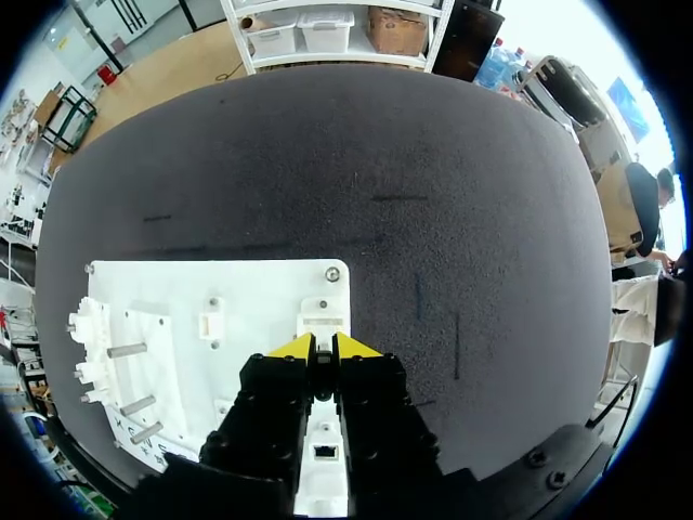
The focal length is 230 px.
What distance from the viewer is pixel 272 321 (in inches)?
5.64

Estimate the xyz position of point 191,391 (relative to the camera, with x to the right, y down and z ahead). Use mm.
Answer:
(-114, 111, 132)

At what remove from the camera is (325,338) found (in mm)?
122

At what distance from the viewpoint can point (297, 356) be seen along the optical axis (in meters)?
0.08

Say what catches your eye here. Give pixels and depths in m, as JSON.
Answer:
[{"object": "Ethernet socket", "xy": [324, 449], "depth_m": 0.109}]

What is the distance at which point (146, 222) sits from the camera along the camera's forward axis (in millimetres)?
166

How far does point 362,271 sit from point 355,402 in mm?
104

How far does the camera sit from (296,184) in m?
0.17

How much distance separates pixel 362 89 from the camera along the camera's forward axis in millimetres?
190

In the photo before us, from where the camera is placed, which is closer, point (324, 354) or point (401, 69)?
point (324, 354)

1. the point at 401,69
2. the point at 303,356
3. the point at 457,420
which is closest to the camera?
the point at 303,356

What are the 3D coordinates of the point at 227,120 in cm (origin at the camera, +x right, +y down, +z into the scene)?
(-10.7, -13.3, 18.4)

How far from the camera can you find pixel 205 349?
139 mm

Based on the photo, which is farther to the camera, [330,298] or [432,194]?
[432,194]

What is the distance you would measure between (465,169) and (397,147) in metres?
0.07

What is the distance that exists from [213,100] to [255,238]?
185mm

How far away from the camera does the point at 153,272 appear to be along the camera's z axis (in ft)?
0.49

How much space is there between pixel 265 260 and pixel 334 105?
0.512 feet
